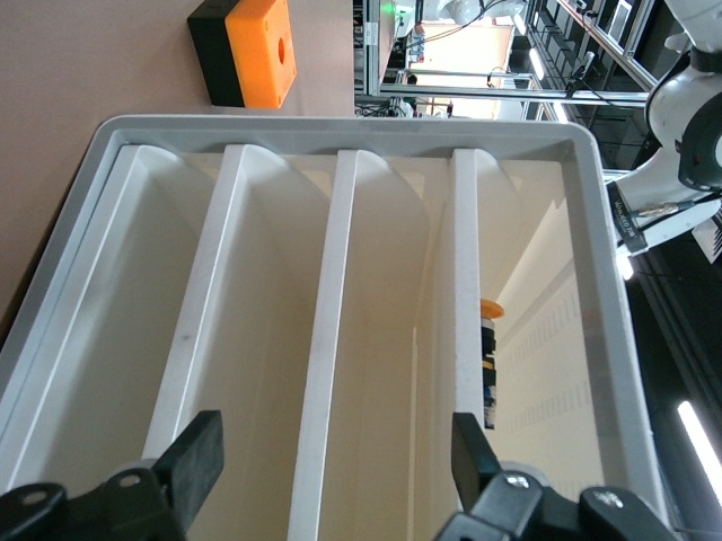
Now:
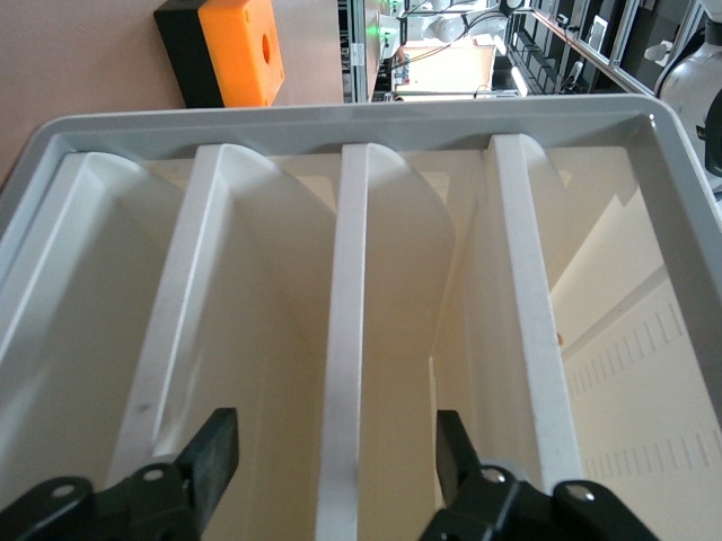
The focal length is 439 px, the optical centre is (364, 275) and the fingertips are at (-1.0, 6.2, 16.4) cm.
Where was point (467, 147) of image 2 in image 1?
[437, 155]
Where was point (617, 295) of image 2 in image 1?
[549, 280]
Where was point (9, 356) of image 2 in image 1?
[85, 299]
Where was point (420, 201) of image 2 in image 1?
[400, 195]
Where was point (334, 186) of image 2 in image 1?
[331, 180]
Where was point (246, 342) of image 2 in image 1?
[255, 302]
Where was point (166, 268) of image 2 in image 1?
[200, 241]
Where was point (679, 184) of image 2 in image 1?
[587, 199]
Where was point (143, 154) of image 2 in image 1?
[182, 148]
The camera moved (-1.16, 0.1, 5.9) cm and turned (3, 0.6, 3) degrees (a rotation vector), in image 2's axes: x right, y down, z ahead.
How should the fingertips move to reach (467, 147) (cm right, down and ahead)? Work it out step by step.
Match in image 1: (437, 155)
Lens distortion: small
Without the rotation = (437, 155) rotated by (-3, -0.6, -3) degrees = (426, 176)
Shift in x = 426 - 467 = -41 px
Pixels from centre = 426 - 364 = 62 px
Depth = (focal length * move right - pixels from centre * move ahead) / shift = (439 * (-1.16) - 62 * 5.9) / (-41) = (-509.24 - 365.8) / (-41) = -875.04 / (-41) = 21.3 cm
Right of the camera = (x - centre x) * depth / focal length = (467 - 364) * 21.3 / 439 = 5.0 cm
Down from the camera = (y - centre y) * depth / focal length = (147 - 275) * 21.3 / 439 = -6.2 cm
Offset = (right, down, depth) - fingertips = (5.0, -6.2, 21.3) - (-1.0, 6.2, 16.4) = (6.0, -12.4, 4.9) cm
If I closed now, would that point be between the fingertips? no
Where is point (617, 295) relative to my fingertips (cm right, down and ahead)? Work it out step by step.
Match in image 1: (549, 280)
Lens distortion: small
Without the rotation = (549, 280) rotated by (-3, -0.6, -3) degrees = (544, 293)
Shift in x = 544 - 617 = -73 px
Pixels from centre = 544 - 364 = 180 px
Depth = (focal length * move right - pixels from centre * move ahead) / shift = (439 * (-1.16) - 180 * 5.9) / (-73) = (-509.24 - 1062) / (-73) = -1571.24 / (-73) = 21.5 cm
Right of the camera = (x - centre x) * depth / focal length = (617 - 364) * 21.5 / 439 = 12.4 cm
Down from the camera = (y - centre y) * depth / focal length = (295 - 275) * 21.5 / 439 = 1.0 cm
Offset = (right, down, depth) - fingertips = (12.4, 1.0, 21.5) - (-1.0, 6.2, 16.4) = (13.4, -5.2, 5.1) cm
If I closed now, would that point be between the fingertips? no
